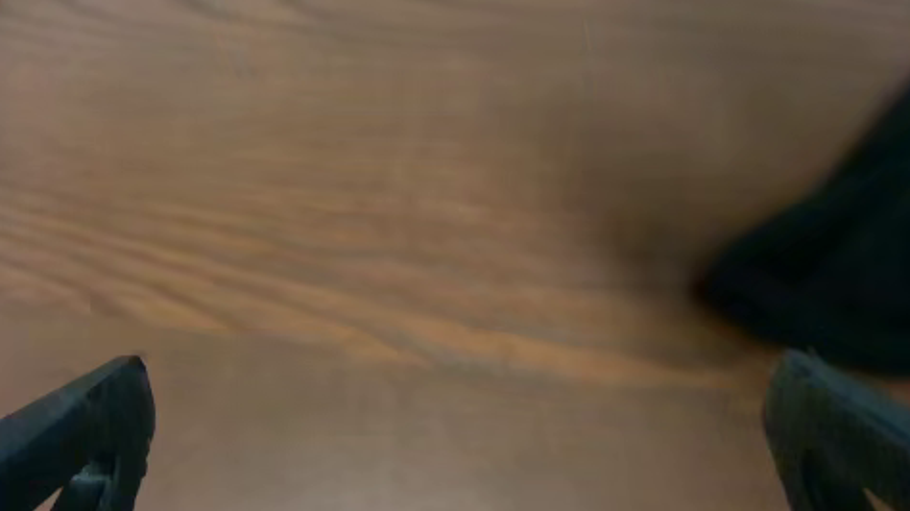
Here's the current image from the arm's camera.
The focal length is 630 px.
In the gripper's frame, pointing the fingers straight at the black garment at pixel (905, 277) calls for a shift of 7.8 inches right and 3.2 inches down.
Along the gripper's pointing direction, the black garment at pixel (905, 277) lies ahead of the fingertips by 6.3 inches.
